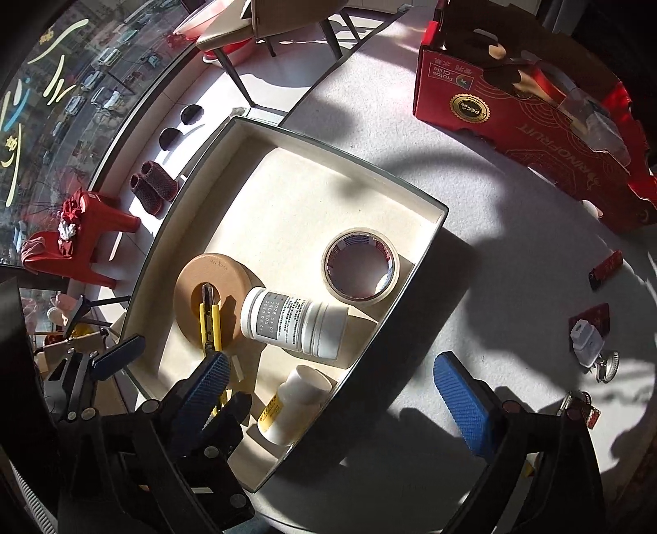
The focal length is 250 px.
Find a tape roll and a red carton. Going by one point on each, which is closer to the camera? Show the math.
Tape roll: pixel (361, 260), depth ≈ 19.2 cm
Red carton: pixel (496, 93), depth ≈ 11.8 cm
Compare the depths: 11.8 < 19.2
Answer: red carton
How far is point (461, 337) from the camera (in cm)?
17.9
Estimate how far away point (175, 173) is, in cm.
66.9
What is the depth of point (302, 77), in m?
0.832
